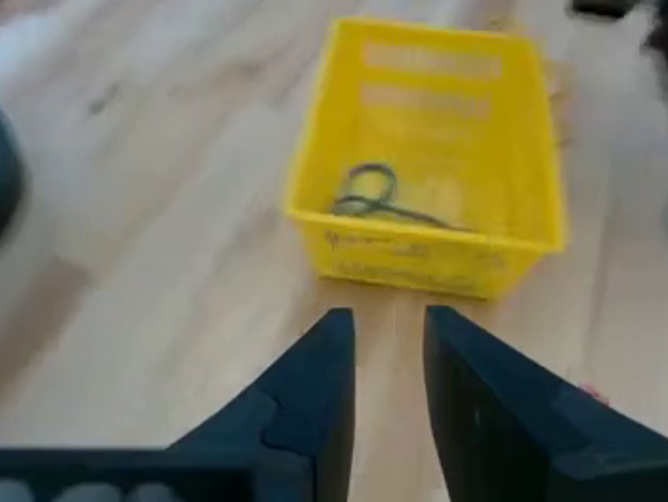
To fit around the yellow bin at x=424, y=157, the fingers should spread 115 mm.
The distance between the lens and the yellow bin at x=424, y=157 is 353 mm.
